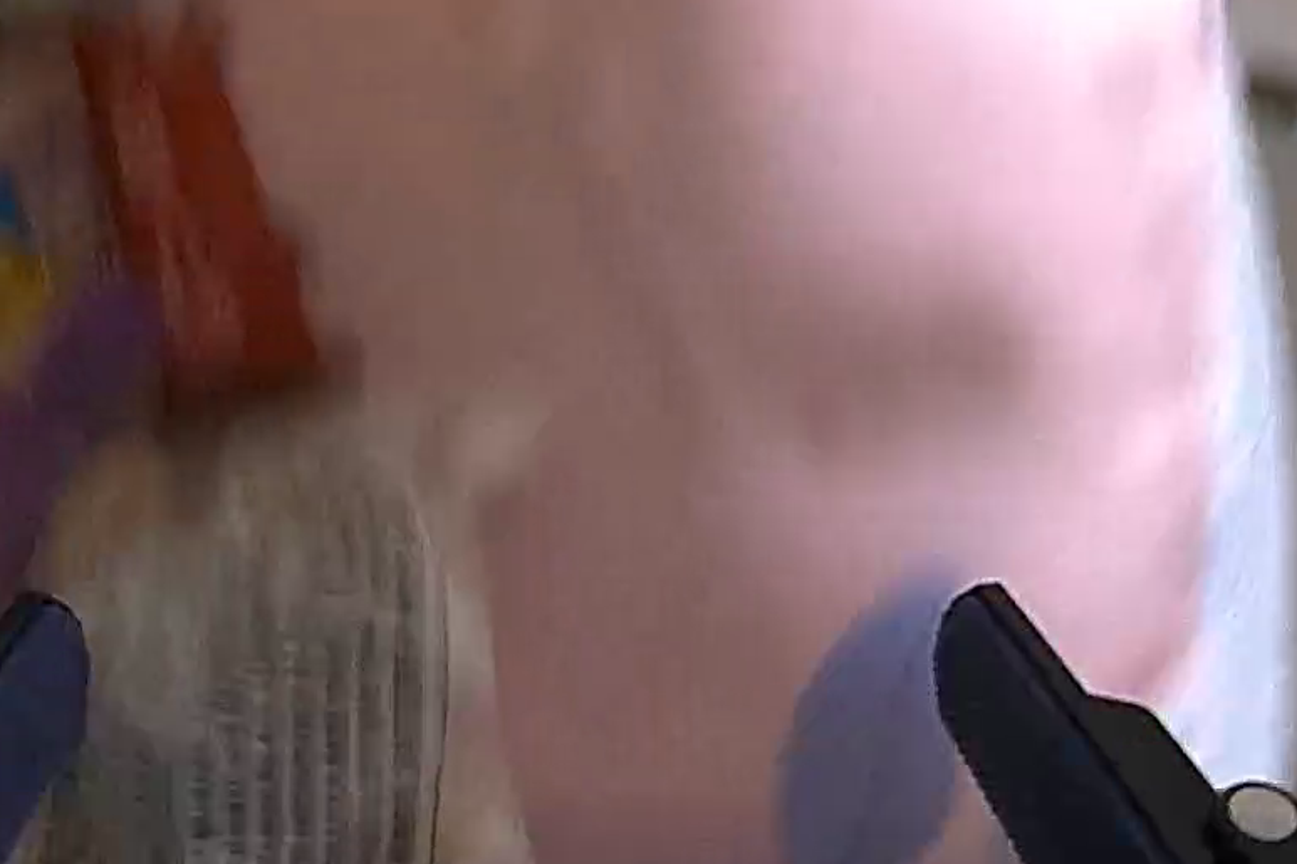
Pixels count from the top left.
Q: What's the depth to the whitish printed packet at x=311, y=720, in inches? Answer in a sentence.
A: Seen from the camera, the whitish printed packet at x=311, y=720 lies at a depth of 4.2 inches.
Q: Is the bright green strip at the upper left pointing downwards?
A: That strip is red, not green.
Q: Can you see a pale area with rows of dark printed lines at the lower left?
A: Yes, there is a pale area with rows of dark lines there.
Q: How wide is the red packet at x=190, y=197, for grasping purposes, in inches? Answer in a sentence.
A: The breadth of the red packet at x=190, y=197 is about 1.0 inches.
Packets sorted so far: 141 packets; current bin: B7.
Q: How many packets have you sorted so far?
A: 141 packets.
Q: What is the true 3D distance from the red packet at x=190, y=197 to the whitish printed packet at x=311, y=720, in inches? Answer in a sentence.
A: Measured point to point, the red packet at x=190, y=197 and the whitish printed packet at x=311, y=720 are 3.4 inches apart.
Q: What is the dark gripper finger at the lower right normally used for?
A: It is used for gripping and holding objects.
